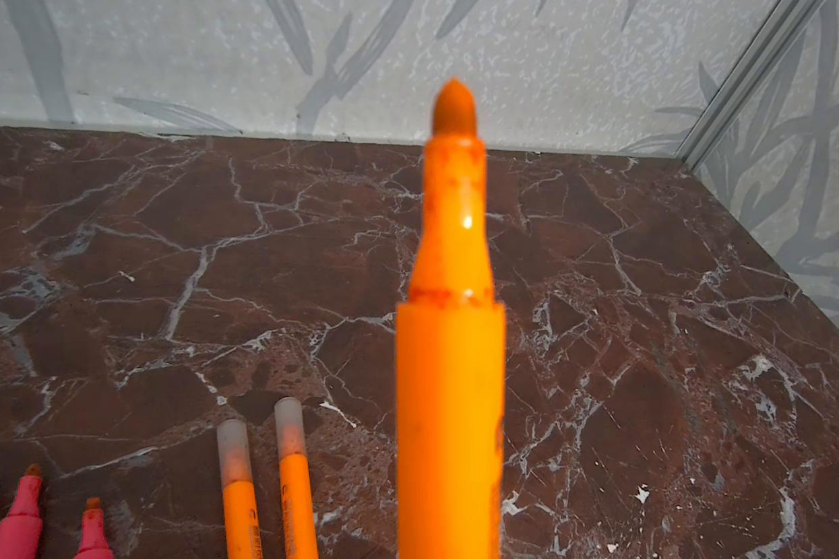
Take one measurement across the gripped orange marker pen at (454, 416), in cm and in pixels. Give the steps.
True span ≈ 1.4 cm
Edges: (397, 416), (503, 416)
Span in pixels = 503 - 397 = 106 px
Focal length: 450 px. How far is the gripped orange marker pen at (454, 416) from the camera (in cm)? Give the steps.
Distance from the camera = focal length × true span / span in pixels = 450 × 1.4 / 106 = 5.9 cm
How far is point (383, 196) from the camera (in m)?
0.43
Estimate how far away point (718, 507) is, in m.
0.34
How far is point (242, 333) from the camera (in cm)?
30.7
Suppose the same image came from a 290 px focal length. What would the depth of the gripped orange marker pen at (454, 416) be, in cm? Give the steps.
Distance from the camera = focal length × true span / span in pixels = 290 × 1.4 / 106 = 3.8 cm
